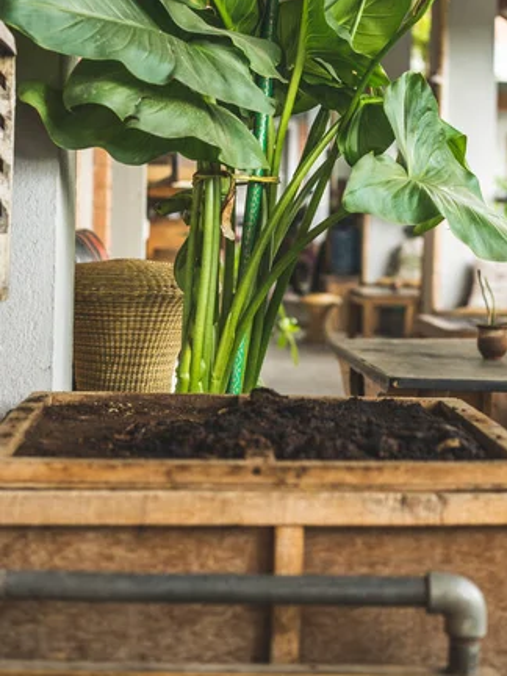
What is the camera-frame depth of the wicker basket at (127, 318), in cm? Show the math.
Opposite edges: (125, 258), (125, 392)
True size across the line of sight ≈ 28.3 cm
Size in pixels = 392 - 258 = 134 px
Focal length ≈ 1140 px
Distance from the camera = focal length × true size / size in pixels = 1140 × 28.3 / 134 = 240.8 cm
